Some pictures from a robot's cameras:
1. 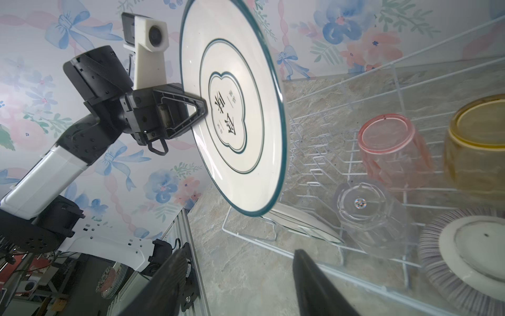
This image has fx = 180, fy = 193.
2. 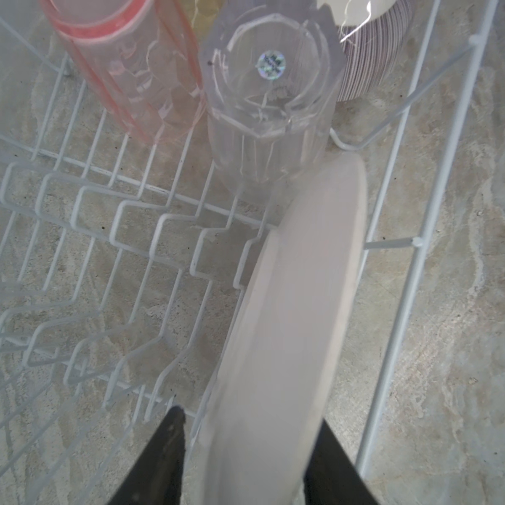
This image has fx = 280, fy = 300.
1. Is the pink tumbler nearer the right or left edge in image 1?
right
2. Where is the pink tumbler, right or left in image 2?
left
